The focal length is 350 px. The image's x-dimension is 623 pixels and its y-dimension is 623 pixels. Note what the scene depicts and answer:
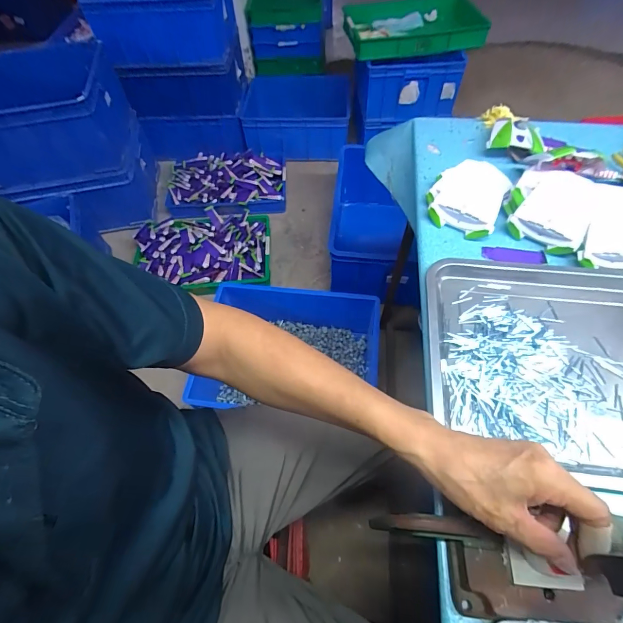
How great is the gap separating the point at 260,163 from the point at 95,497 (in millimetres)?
1570

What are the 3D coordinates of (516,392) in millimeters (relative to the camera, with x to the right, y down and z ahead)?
(244, 96, 420)

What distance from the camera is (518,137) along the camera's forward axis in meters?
0.616

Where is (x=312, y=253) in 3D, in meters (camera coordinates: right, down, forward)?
(0.005, -0.234, 1.438)

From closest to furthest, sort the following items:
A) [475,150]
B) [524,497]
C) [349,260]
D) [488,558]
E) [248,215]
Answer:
1. [524,497]
2. [488,558]
3. [475,150]
4. [349,260]
5. [248,215]

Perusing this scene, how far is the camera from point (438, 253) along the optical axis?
53.7cm

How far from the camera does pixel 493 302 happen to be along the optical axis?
0.491 m

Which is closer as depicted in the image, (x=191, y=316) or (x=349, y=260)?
(x=191, y=316)

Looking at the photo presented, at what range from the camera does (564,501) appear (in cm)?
25.5

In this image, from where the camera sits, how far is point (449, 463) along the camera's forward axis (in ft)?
0.920

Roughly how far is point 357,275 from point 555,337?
0.776m

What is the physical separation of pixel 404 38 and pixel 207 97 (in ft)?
2.715

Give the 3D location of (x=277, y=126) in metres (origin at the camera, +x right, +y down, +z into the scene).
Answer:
(-0.151, -0.826, 1.577)

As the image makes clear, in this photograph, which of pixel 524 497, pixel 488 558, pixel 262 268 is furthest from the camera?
pixel 262 268

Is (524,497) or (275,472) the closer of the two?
(524,497)

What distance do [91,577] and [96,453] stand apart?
73 millimetres

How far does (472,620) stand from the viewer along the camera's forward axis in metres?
0.321

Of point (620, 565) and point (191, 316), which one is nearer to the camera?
point (620, 565)

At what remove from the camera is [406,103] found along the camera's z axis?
151.7cm

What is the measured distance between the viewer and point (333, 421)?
34.2 centimetres

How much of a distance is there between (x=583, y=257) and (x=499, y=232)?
117 millimetres

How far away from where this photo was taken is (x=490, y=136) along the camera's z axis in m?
0.641

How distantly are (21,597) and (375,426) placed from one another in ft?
0.804
